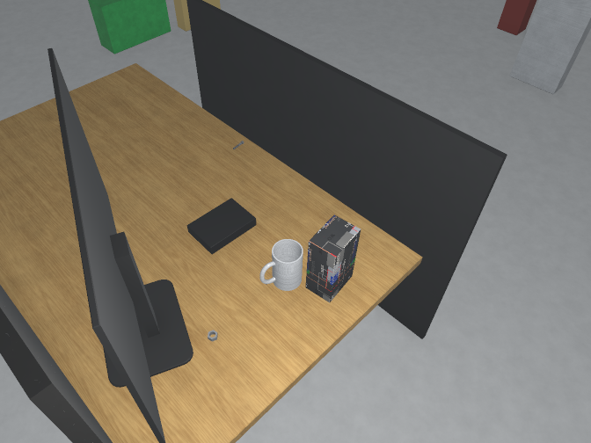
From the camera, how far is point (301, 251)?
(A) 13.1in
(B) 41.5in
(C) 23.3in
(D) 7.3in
(B)
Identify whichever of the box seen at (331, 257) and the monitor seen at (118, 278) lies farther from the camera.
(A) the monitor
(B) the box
(B)
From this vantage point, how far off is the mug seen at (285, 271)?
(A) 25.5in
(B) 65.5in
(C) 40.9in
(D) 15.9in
(C)
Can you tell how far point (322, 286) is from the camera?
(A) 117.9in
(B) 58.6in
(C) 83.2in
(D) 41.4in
(D)
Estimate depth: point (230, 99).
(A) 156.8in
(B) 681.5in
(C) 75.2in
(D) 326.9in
(C)
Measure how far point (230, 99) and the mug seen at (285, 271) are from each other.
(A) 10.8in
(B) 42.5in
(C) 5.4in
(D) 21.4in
(B)
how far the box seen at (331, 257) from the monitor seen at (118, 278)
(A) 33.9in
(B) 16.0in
(B)
